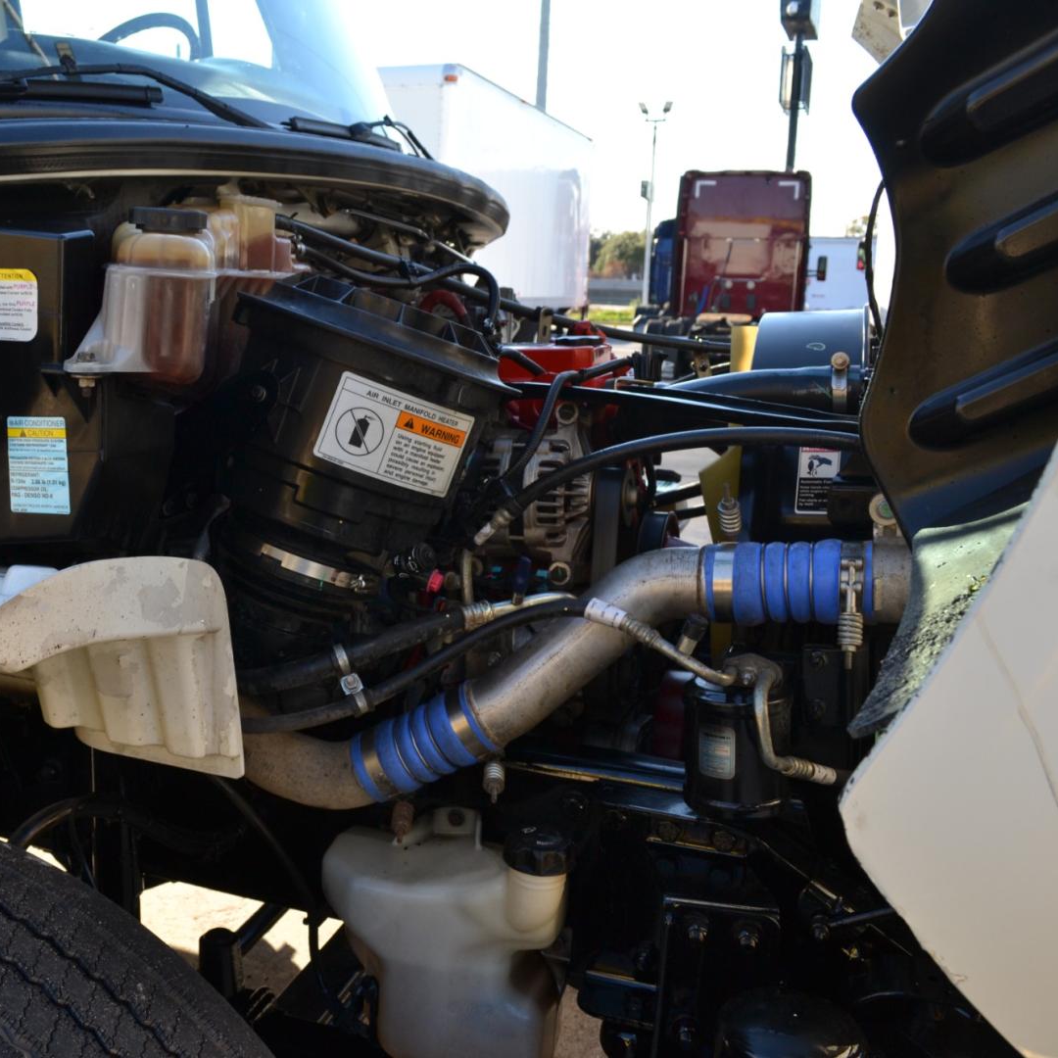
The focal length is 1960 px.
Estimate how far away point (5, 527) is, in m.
2.23
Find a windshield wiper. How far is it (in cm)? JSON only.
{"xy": [2, 89], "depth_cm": 235.5}
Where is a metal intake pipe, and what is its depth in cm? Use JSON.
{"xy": [578, 660], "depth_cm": 232.4}
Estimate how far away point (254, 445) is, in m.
2.25
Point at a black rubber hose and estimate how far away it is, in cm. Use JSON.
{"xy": [665, 446], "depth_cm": 237.6}
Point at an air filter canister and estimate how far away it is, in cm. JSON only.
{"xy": [350, 432], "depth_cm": 217.9}
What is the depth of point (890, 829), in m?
1.67
